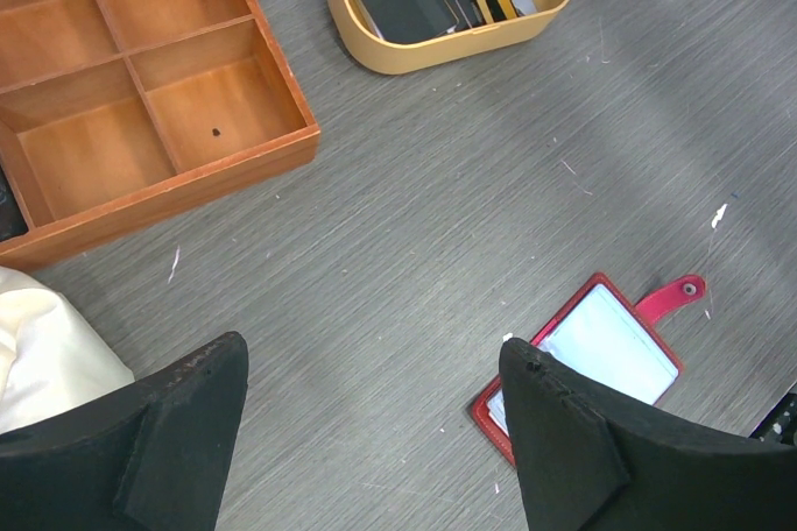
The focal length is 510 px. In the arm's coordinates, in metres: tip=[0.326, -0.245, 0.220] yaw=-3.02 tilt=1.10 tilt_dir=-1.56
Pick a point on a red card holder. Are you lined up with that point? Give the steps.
Red card holder: at (683, 291)
Going straight down, the gripper lands at: (312, 371)
Gap right in the image ≈ 0.283 m
Gap up in the image ≈ 0.062 m
Image right, in the arm's axes = (cos(yaw), sin(yaw)) = (cos(-3.02), sin(-3.02)) = (-0.993, -0.121)
Image up, in the arm's axes = (-sin(yaw), cos(yaw)) = (0.121, -0.993)
Move = gap right × image right + gap up × image up = 0.283 × (-0.993, -0.121) + 0.062 × (0.121, -0.993) = (-0.274, -0.096) m
Goal = tip + move = (0.326, -0.245) + (-0.274, -0.096) = (0.052, -0.341) m
Length of the move = √((-0.274)² + (-0.096)²) = 0.290 m
Lined up (within 0.02 m)? 0.290 ≥ 0.02, so no
